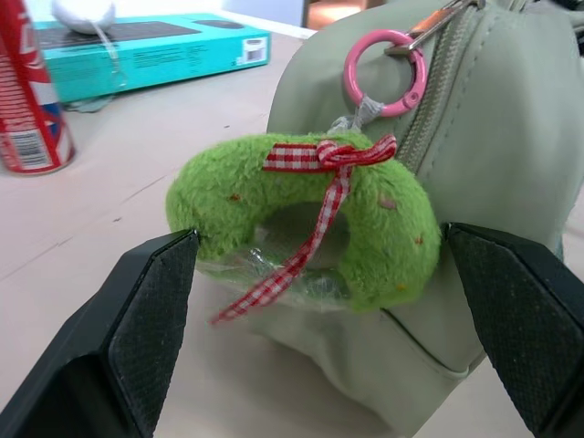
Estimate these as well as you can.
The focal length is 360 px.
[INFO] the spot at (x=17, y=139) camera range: 262 millimetres
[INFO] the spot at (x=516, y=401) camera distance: 72 millimetres
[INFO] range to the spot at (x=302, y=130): 125 millimetres
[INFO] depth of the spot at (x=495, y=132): 94 millimetres
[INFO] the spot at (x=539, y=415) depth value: 64 millimetres
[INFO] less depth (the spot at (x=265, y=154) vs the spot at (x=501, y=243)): The spot at (x=501, y=243)
